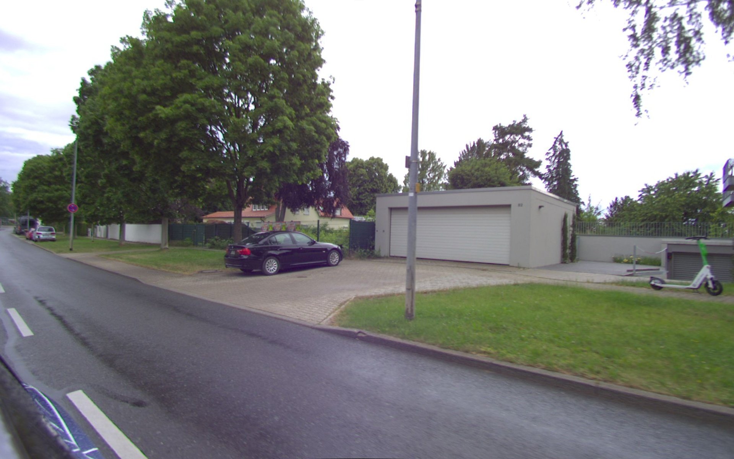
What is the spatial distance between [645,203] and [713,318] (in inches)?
1698

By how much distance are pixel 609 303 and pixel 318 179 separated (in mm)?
14975

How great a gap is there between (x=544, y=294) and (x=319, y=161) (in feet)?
35.6

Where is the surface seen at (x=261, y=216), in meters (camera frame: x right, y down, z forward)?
(-14.03, -1.56, 53.66)

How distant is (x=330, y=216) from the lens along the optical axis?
4667 cm

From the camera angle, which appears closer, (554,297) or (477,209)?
(554,297)

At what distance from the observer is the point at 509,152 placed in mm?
56326

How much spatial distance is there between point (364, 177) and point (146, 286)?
59640mm

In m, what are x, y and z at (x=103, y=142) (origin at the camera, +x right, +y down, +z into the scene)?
(-13.70, -4.44, 20.24)

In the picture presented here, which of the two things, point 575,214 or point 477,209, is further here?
point 575,214

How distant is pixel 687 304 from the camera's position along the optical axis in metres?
6.27

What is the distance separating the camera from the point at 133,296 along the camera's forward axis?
32.5ft

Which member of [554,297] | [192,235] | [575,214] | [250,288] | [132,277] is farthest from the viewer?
[192,235]

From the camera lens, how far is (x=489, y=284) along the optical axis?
33.0 ft

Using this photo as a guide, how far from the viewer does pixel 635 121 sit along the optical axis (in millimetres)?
7367

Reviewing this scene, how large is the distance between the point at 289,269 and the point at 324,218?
35.5 meters

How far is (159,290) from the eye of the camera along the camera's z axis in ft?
35.5

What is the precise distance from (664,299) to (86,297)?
12474 mm

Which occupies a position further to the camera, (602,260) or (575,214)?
(602,260)

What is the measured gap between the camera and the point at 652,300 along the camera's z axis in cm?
648

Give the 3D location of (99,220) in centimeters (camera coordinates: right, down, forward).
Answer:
(-2013, -56, 2929)

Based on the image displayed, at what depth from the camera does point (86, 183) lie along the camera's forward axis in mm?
28680

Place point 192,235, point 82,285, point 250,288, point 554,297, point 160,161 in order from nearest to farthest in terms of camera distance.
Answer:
point 554,297 < point 250,288 < point 82,285 < point 160,161 < point 192,235
